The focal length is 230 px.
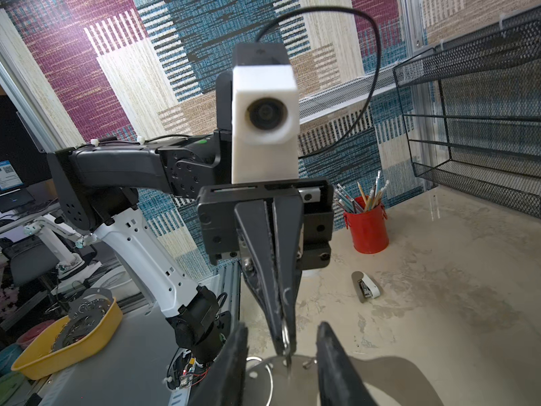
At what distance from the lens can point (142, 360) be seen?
0.58m

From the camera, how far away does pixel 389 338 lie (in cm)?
38.7

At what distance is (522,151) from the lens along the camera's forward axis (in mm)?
472

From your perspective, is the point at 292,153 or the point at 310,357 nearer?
the point at 292,153

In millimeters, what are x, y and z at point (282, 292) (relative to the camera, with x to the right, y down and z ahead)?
(7, 45, 124)

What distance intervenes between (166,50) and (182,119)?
0.16 metres

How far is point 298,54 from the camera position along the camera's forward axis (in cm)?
63.1

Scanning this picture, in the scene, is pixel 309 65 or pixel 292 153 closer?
pixel 292 153

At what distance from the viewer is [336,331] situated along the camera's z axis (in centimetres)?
43.9

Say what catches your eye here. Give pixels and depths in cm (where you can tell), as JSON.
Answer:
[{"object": "stapler", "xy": [368, 286], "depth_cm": 46.9}, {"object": "grey band", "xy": [272, 382]}]

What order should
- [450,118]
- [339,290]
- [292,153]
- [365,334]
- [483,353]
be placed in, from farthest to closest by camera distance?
[450,118] > [339,290] > [365,334] > [483,353] > [292,153]

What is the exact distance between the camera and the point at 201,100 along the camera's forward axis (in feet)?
2.11

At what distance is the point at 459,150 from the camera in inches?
24.33

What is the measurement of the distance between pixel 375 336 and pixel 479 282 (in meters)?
0.22

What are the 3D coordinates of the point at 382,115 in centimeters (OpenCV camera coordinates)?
(35.9, -26.0, 70.6)

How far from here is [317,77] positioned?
65.3 centimetres

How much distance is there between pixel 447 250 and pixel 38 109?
3.427 ft

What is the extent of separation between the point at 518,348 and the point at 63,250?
1.57 metres
